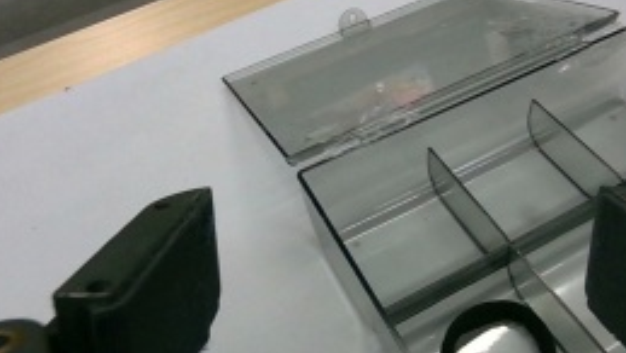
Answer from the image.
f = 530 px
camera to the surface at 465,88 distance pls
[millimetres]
227mm.

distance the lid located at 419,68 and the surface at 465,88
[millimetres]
81mm.

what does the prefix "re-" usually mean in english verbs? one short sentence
It usually means "again" or "back", as in "rebuild" or "return".

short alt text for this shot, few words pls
Open clear compartment box on white table

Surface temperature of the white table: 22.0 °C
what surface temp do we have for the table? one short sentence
The table's surface temperature is 22.0 °C.

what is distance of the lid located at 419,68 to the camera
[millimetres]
304mm.

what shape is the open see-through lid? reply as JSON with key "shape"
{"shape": "rectangle"}

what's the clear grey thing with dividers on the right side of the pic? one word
Box

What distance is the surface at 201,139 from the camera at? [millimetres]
293mm.

